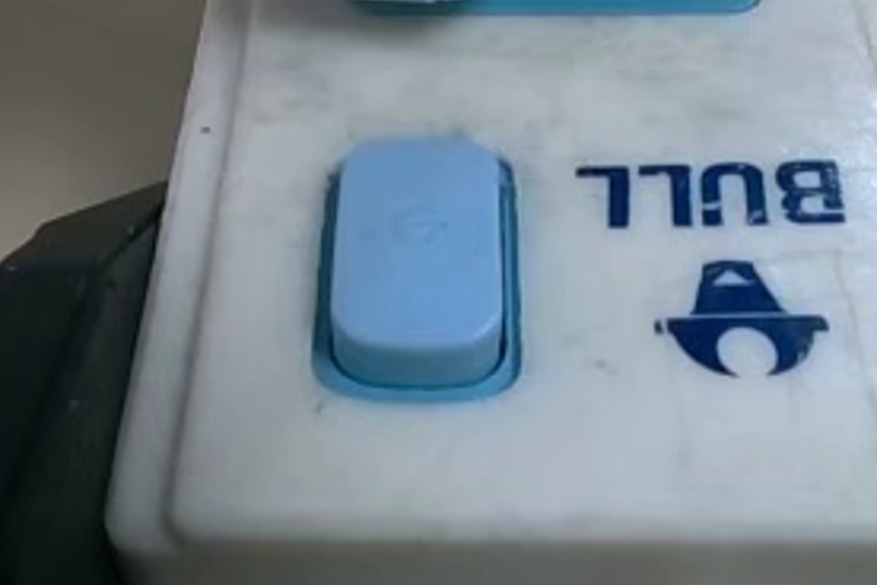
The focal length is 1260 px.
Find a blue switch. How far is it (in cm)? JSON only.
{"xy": [417, 233], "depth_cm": 8.3}
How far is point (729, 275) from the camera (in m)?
0.085
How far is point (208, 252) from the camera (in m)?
0.087
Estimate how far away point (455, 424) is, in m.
0.077
